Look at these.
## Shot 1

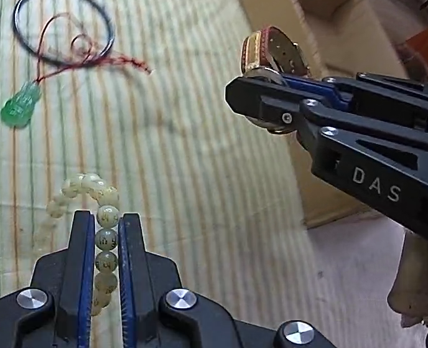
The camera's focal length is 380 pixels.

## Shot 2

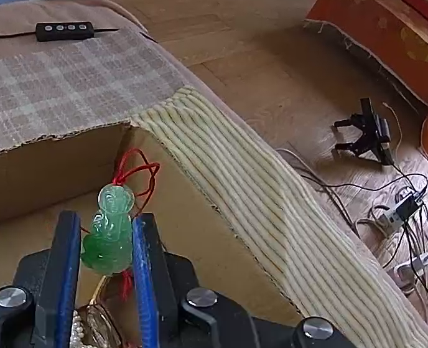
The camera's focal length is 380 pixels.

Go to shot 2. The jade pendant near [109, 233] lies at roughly 12.1 centimeters from the camera.
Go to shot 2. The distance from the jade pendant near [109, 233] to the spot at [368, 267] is 30.0 centimeters.
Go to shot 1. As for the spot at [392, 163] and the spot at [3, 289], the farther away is the spot at [3, 289].
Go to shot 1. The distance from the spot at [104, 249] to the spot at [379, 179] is 9.5 centimeters.
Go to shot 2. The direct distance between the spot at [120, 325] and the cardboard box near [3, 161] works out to 12.5 centimeters.
